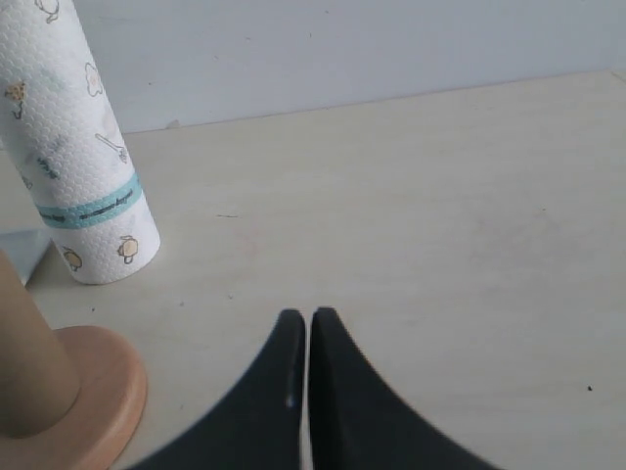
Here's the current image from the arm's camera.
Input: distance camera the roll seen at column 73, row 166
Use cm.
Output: Approximately 37.0 centimeters.
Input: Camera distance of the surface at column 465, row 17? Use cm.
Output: It's about 61.0 centimeters away.
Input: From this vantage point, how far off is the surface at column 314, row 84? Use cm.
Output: Roughly 66.0 centimeters.
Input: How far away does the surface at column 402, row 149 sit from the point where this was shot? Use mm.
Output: 552 millimeters from the camera.
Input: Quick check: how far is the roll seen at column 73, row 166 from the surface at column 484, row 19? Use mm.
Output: Best guess: 511 millimeters.
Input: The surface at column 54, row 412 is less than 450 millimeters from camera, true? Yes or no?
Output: yes
